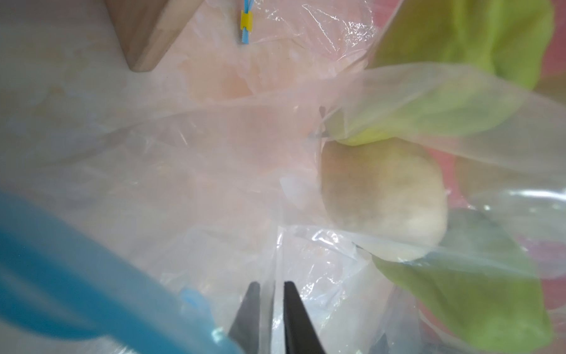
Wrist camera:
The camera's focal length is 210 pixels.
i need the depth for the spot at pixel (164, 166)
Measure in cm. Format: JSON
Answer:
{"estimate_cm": 15}
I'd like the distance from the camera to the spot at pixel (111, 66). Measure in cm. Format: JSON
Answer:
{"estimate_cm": 12}
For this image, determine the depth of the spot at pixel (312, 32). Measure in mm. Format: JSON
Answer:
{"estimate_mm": 265}
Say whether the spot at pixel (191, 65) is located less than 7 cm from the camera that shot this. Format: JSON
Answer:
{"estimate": false}
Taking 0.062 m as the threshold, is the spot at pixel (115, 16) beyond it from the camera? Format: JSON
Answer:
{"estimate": true}
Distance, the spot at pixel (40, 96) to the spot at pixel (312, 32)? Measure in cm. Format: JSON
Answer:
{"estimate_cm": 26}
